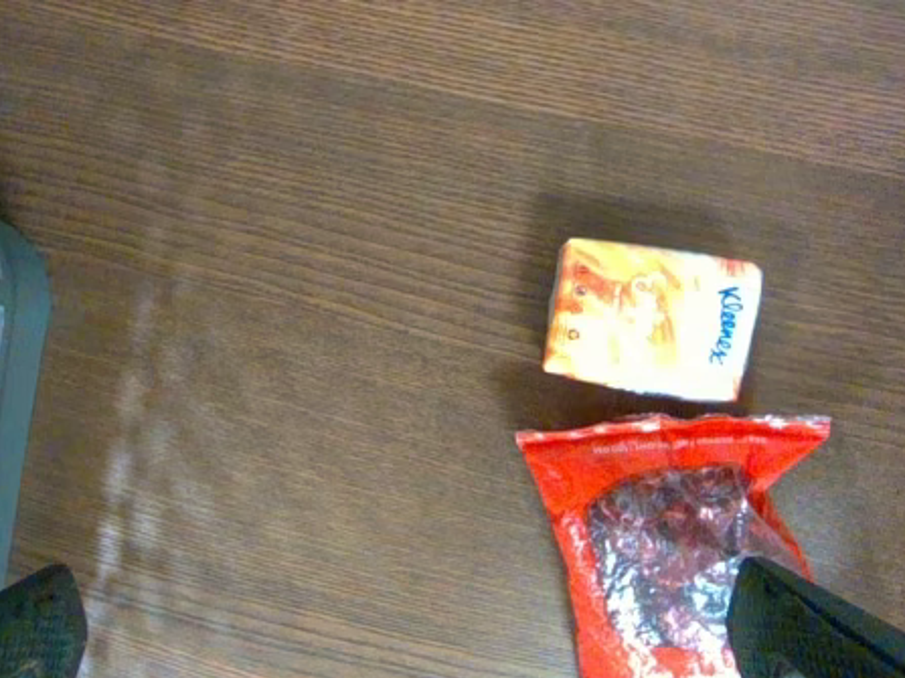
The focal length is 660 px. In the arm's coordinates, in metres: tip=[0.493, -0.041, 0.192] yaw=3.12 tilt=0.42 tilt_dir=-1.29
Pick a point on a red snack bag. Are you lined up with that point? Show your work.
Red snack bag: pixel (654, 482)
Spot straight below the gripper: (466, 417)
Error right in the picture ≈ 0.073 m
Error up in the picture ≈ -0.019 m
Picture right, in the arm's axes = (cos(yaw), sin(yaw)) = (cos(3.12), sin(3.12)) = (-1.000, 0.022)
Picture up, in the arm's axes = (-sin(yaw), cos(yaw)) = (-0.022, -1.000)
Move = error right × picture right + error up × picture up = 0.073 × (-1.000, 0.022) + (-0.019) × (-0.022, -1.000) = (-0.073, 0.021) m
New position = tip + move = (0.493, -0.041) + (-0.073, 0.021) = (0.420, -0.020) m
Distance to move = √((-0.073)² + 0.021²) = 0.076 m
Lined up (within 0.02 m)? 0.076 ≥ 0.02, so no
